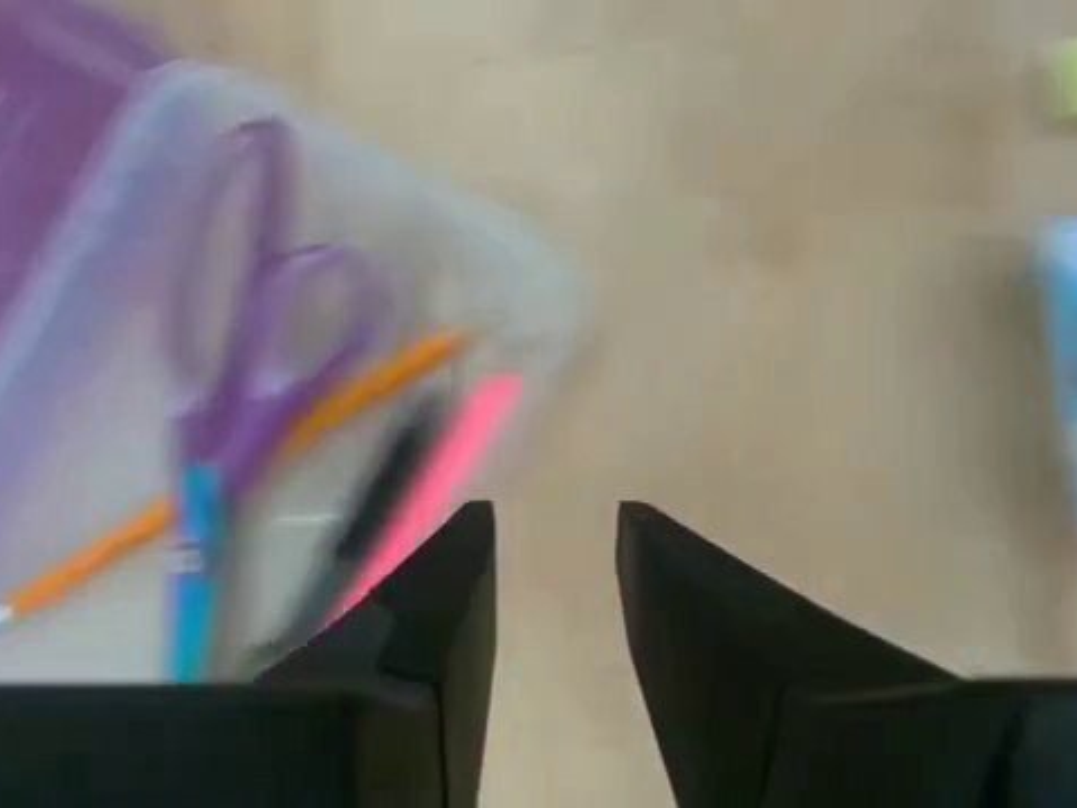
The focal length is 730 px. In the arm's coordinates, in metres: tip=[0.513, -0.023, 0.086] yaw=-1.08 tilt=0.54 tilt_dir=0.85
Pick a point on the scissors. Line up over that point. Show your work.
Scissors: pixel (250, 393)
Going straight down, the gripper lands at: (598, 530)
Error right in the picture ≈ -0.098 m
Error up in the picture ≈ 0.039 m
Picture right, in the arm's axes = (cos(yaw), sin(yaw)) = (cos(-1.08), sin(-1.08)) = (0.471, -0.882)
Picture up, in the arm's axes = (-sin(yaw), cos(yaw)) = (0.882, 0.471)
Move = error right × picture right + error up × picture up = -0.098 × (0.471, -0.882) + 0.039 × (0.882, 0.471) = (-0.012, 0.105) m
Goal = tip + move = (0.513, -0.023) + (-0.012, 0.105) = (0.501, 0.082) m
Distance to move = √((-0.012)² + 0.105²) = 0.106 m
Already lined up (within 0.02 m)? 0.106 ≥ 0.02, so no
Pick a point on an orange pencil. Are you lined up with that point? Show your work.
Orange pencil: pixel (434, 349)
Going straight down, the gripper lands at: (598, 530)
Error right in the picture ≈ -0.044 m
Error up in the picture ≈ 0.050 m
Picture right, in the arm's axes = (cos(yaw), sin(yaw)) = (cos(-1.08), sin(-1.08)) = (0.471, -0.882)
Picture up, in the arm's axes = (-sin(yaw), cos(yaw)) = (0.882, 0.471)
Move = error right × picture right + error up × picture up = -0.044 × (0.471, -0.882) + 0.050 × (0.882, 0.471) = (0.023, 0.062) m
Goal = tip + move = (0.513, -0.023) + (0.023, 0.062) = (0.536, 0.039) m
Distance to move = √(0.023² + 0.062²) = 0.066 m
Lined up (within 0.02 m)? 0.066 ≥ 0.02, so no
